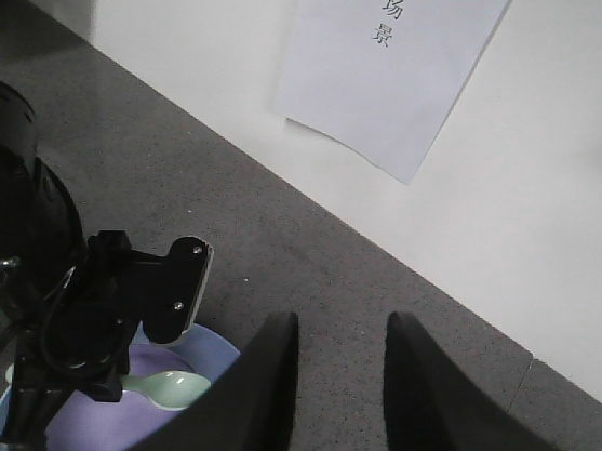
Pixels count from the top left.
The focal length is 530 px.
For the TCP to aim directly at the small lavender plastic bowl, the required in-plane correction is 21cm left and 26cm down.
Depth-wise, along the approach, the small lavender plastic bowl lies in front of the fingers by 26cm.
